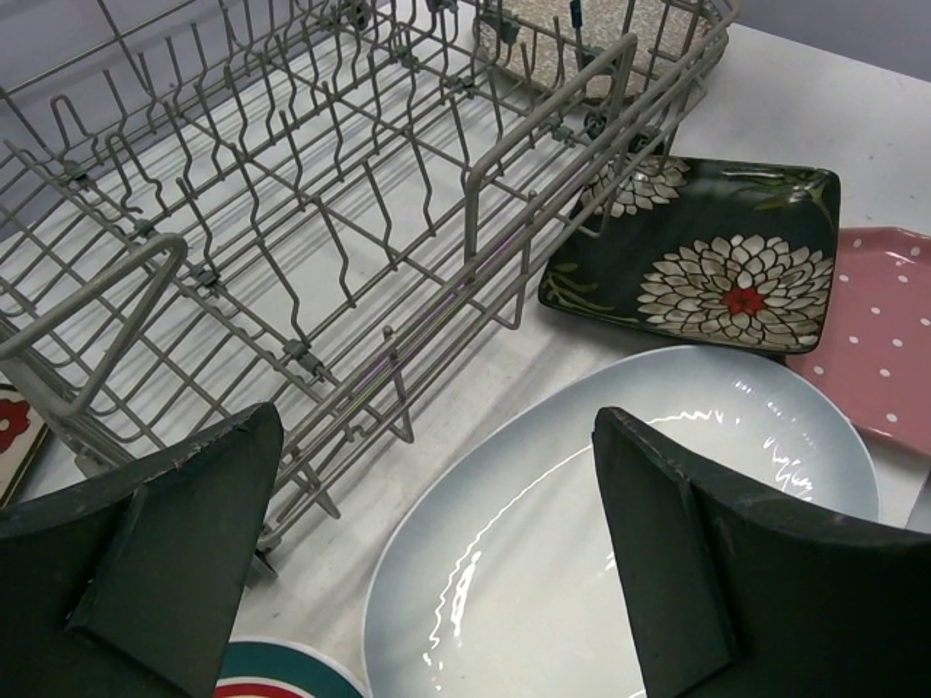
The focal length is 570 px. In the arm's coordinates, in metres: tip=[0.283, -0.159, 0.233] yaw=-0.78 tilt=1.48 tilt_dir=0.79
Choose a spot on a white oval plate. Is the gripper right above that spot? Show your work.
White oval plate: pixel (582, 538)
Going straight down, the gripper lands at: (462, 595)
Offset right in the picture ~ 0.072 m
Offset up in the picture ~ 0.032 m
Picture right, in the arm's axes = (cos(yaw), sin(yaw)) = (cos(-0.78), sin(-0.78)) = (0.711, -0.703)
Picture up, in the arm's axes = (-sin(yaw), cos(yaw)) = (0.703, 0.711)
Move = offset right * picture right + offset up * picture up = 0.072 * (0.711, -0.703) + 0.032 * (0.703, 0.711) = (0.074, -0.028) m
New position = tip + move = (0.283, -0.159) + (0.074, -0.028) = (0.357, -0.187) m
Distance to move = sqrt(0.074**2 + (-0.028)**2) = 0.079 m
Lined up (within 0.02 m)? 0.079 >= 0.02, so no
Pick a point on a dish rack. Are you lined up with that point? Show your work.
Dish rack: pixel (291, 218)
Going straight down, the gripper lands at: (462, 595)
Offset right in the picture ~ -0.149 m
Offset up in the picture ~ 0.308 m
Picture right, in the arm's axes = (cos(yaw), sin(yaw)) = (cos(-0.78), sin(-0.78)) = (0.711, -0.703)
Picture up, in the arm's axes = (-sin(yaw), cos(yaw)) = (0.703, 0.711)
Move = offset right * picture right + offset up * picture up = -0.149 * (0.711, -0.703) + 0.308 * (0.703, 0.711) = (0.111, 0.324) m
New position = tip + move = (0.283, -0.159) + (0.111, 0.324) = (0.394, 0.165) m
Distance to move = sqrt(0.111**2 + 0.324**2) = 0.342 m
Lined up (within 0.02 m)? 0.342 >= 0.02, so no
